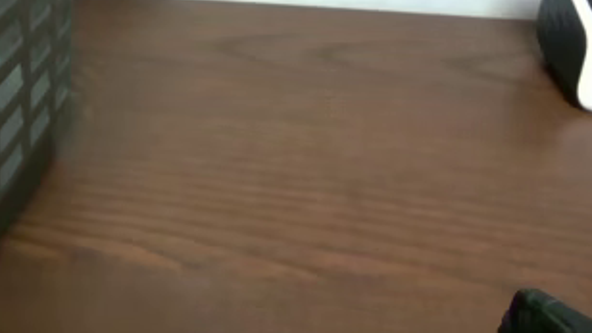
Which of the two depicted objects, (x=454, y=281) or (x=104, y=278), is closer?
(x=104, y=278)

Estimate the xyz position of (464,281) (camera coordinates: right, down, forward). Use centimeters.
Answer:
(8.3, 5.7, 34.1)

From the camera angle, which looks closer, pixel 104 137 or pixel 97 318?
pixel 97 318

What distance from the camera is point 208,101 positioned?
450 millimetres

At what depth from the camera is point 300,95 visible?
0.47 metres

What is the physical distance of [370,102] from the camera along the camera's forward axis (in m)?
0.47

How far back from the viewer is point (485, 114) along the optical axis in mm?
475

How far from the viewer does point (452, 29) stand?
1.930ft

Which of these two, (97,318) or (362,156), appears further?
(362,156)

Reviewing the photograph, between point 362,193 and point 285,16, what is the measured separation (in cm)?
24.8

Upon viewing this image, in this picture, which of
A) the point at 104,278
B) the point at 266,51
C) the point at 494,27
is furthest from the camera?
the point at 494,27

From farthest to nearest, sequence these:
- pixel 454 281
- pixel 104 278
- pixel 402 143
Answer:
pixel 402 143 → pixel 454 281 → pixel 104 278

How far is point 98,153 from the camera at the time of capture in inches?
15.20

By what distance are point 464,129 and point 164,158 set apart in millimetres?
210

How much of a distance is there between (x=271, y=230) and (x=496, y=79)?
0.849ft

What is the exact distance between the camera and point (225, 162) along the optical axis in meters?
0.40

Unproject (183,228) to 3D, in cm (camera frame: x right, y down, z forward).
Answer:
(-6.3, 3.4, 34.5)

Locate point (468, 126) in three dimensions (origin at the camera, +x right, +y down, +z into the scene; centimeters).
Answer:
(11.7, -2.9, 45.8)

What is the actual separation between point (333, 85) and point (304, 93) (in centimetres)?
2.6

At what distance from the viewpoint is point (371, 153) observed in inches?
16.53

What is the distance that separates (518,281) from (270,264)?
12.6 cm

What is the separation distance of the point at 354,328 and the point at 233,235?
0.263 feet

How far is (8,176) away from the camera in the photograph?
298 millimetres
